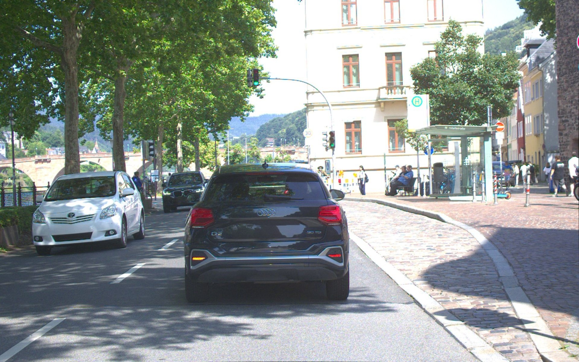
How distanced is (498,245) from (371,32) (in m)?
48.6

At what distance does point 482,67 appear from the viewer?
3878 centimetres

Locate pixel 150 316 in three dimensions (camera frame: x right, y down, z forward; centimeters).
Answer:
(-138, 140, 1047)

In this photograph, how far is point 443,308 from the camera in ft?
34.5

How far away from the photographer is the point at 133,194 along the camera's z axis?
71.2 feet

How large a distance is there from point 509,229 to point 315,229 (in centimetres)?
1013

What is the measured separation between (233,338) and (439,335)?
5.89 feet

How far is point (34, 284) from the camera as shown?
47.2 feet

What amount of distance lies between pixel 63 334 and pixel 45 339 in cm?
24

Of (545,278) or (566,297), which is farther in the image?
(545,278)

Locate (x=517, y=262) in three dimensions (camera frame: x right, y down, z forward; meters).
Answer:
(3.19, 1.17, 14.31)

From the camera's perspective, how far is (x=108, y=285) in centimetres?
1345

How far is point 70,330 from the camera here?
964 centimetres

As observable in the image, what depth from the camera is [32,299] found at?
41.0 ft

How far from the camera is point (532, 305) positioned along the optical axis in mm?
10120

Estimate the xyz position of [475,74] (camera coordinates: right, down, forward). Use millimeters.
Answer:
(7146, -3882, 39262)

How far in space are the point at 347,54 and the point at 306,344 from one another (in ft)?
187

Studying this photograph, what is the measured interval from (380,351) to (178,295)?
14.4 feet

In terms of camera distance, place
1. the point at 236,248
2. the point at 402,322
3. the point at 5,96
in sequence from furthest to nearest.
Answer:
the point at 5,96 → the point at 236,248 → the point at 402,322

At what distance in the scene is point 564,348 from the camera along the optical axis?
7943 mm

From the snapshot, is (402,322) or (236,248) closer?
(402,322)

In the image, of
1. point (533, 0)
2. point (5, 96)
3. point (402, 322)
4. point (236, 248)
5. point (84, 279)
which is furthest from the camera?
point (533, 0)

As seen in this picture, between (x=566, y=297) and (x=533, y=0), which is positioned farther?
(x=533, y=0)
